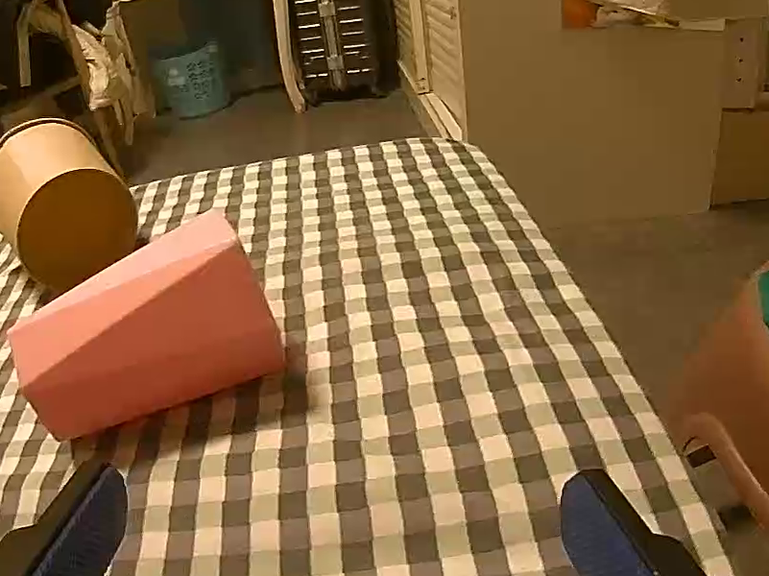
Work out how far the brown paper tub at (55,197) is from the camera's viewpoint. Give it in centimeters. 27.8 cm.
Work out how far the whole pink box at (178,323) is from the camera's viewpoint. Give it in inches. 7.8 in.
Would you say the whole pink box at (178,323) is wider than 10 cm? No.
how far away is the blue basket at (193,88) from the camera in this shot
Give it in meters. 2.253 m.
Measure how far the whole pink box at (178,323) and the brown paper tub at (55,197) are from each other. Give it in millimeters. 137 mm.
